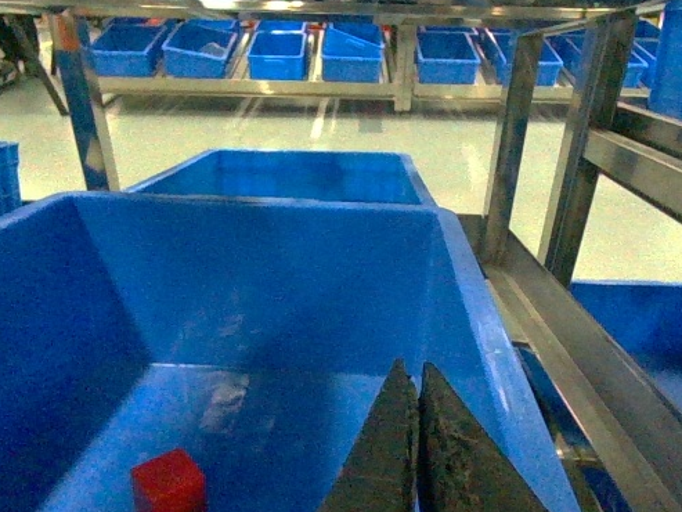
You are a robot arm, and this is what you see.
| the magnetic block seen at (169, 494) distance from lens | 35.6 cm |
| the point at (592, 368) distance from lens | 58.0 cm |
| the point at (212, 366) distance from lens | 55.7 cm |
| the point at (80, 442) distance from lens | 45.4 cm |
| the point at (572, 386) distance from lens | 57.9 cm |
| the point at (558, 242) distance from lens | 89.9 cm |
